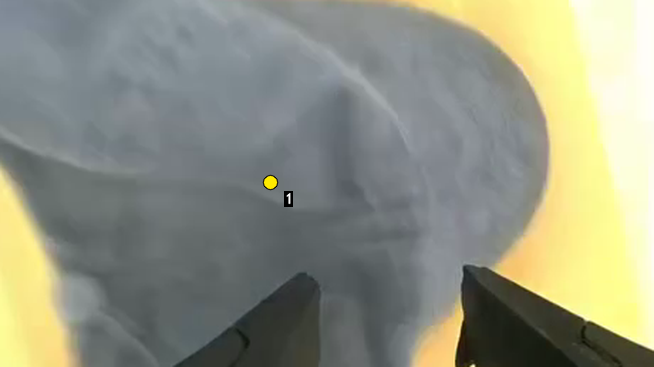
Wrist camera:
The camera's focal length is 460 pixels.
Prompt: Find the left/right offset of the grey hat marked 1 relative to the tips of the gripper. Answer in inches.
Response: 1.6 inches to the left

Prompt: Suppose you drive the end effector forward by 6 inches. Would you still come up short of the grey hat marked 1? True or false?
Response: false

